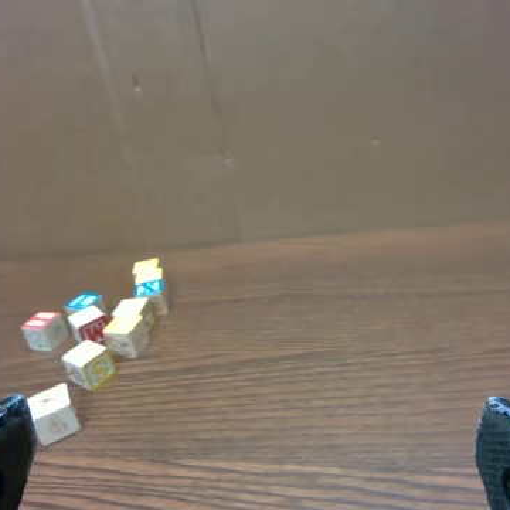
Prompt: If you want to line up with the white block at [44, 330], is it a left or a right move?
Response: left

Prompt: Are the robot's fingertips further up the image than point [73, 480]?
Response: yes

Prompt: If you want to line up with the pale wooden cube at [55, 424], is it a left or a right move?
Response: left

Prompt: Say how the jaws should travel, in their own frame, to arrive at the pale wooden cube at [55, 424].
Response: left 154 mm, then down 197 mm, then forward 195 mm

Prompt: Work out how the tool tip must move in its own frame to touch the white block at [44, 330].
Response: left 216 mm, then down 197 mm, then forward 322 mm

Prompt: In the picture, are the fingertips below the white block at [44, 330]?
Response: yes

